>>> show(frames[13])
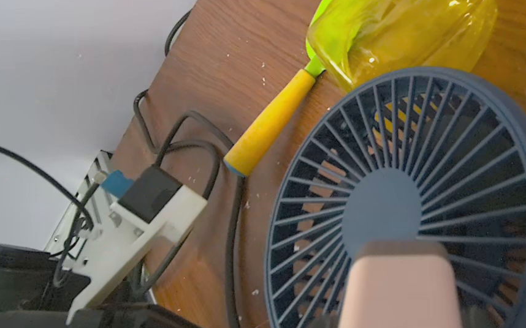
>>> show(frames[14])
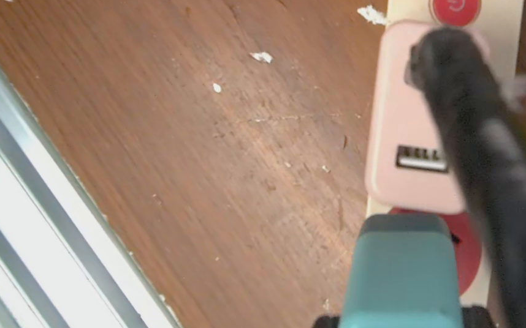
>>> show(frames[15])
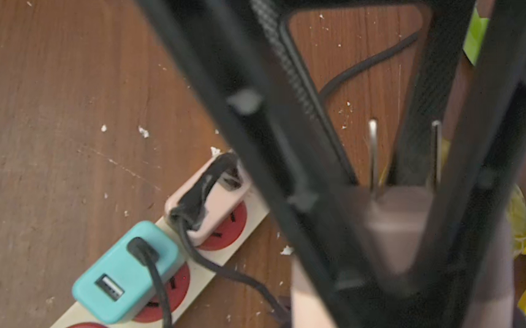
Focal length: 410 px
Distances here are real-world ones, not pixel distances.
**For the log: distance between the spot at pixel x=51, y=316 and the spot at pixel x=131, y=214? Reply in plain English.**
Around 6.3 cm, point to point.

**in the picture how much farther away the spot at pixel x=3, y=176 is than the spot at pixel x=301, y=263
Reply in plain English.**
Looks like 25.6 cm.

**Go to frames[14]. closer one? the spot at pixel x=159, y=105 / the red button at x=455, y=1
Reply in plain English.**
The red button at x=455, y=1 is nearer the lens.

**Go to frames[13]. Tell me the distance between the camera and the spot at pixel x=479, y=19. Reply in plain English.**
Its depth is about 20.4 cm.

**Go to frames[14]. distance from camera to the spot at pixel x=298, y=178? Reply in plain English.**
I'd say 18.1 cm.

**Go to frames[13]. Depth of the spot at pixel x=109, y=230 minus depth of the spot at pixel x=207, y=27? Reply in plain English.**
Looks like -28.5 cm.

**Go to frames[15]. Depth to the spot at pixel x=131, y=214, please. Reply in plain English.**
31.9 cm.

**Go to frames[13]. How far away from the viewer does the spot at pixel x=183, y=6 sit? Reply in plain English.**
Around 68.0 cm.

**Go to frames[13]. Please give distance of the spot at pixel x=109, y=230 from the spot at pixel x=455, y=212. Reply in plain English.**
Around 25.6 cm, point to point.

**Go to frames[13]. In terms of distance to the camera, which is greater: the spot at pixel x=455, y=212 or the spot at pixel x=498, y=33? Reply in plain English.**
The spot at pixel x=498, y=33.

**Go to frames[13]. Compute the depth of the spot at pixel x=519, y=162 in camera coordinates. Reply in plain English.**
Somewhere near 12.2 cm.

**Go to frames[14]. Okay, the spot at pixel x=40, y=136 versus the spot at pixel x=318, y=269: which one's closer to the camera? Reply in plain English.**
The spot at pixel x=318, y=269 is the nearer one.

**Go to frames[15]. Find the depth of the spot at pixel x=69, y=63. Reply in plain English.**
I'd say 34.1 cm.

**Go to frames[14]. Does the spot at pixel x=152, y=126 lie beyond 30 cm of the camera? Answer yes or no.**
No.

